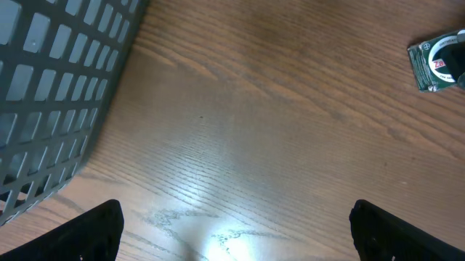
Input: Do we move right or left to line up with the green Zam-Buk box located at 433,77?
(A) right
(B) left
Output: A
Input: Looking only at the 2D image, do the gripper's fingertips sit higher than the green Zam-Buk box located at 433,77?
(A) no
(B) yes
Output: A
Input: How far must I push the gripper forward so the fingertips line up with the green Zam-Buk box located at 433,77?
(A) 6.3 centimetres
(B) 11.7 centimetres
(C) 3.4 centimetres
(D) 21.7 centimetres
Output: D
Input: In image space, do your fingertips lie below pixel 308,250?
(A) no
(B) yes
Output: A
